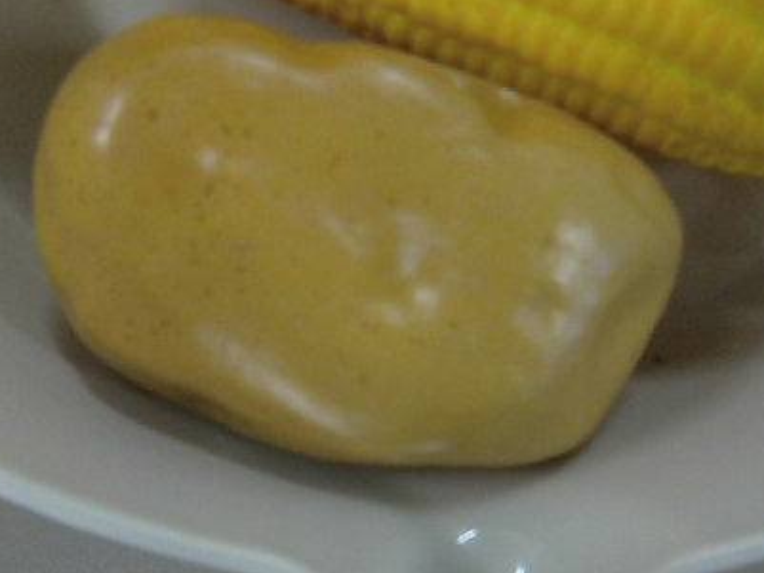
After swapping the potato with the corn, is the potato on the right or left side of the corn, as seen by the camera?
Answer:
right
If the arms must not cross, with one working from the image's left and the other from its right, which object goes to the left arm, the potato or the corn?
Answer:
the potato
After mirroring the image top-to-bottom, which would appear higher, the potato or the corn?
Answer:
the potato
